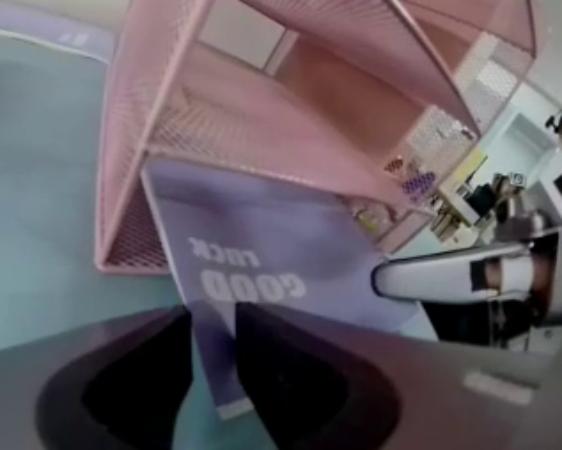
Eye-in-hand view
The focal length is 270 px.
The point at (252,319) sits 10.2 cm from the camera.
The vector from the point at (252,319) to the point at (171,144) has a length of 7.2 cm.
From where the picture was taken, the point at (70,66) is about 20.2 cm away.
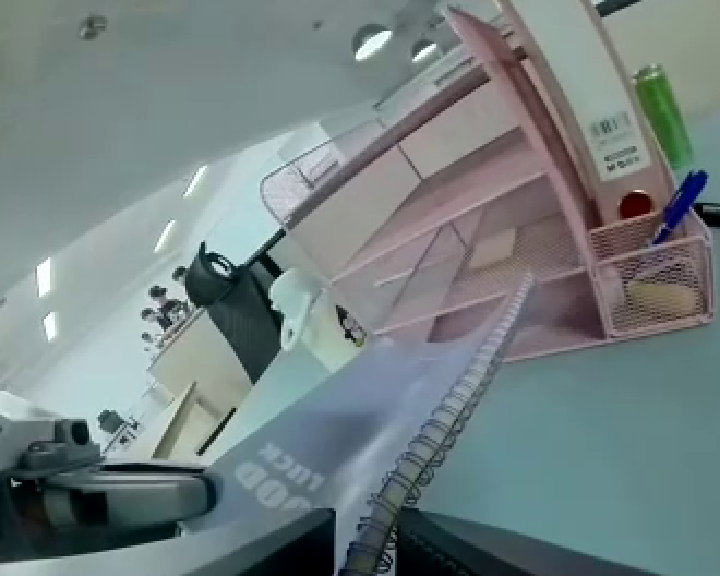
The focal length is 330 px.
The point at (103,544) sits 12.1 cm from the camera.
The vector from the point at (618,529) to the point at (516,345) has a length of 20.4 cm.
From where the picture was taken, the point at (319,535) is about 7.8 cm away.
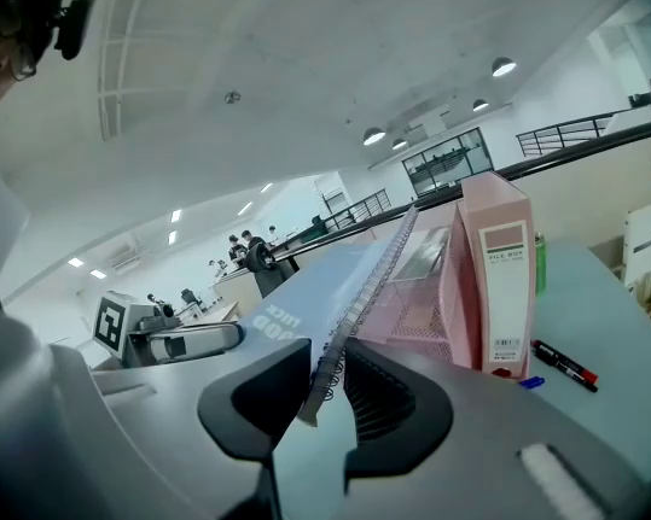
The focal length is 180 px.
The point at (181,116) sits 172.6 cm from the camera.
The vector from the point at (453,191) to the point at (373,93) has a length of 447.8 cm.
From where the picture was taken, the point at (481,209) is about 12.3 cm away.
